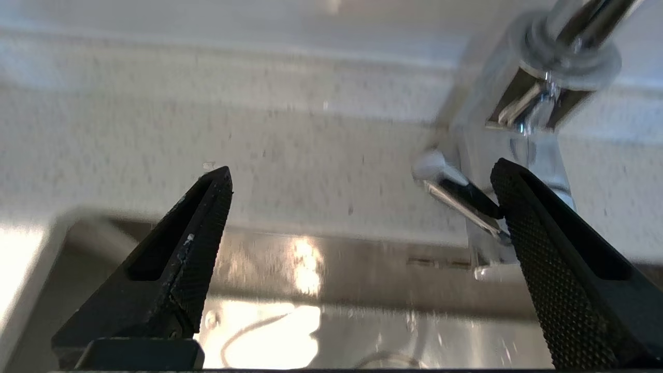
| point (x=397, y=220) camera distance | 8.9 inches |
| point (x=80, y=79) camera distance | 9.9 inches |
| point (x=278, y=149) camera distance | 9.5 inches |
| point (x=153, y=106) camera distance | 9.7 inches |
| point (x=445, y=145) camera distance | 9.6 inches |
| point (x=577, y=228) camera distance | 3.4 inches |
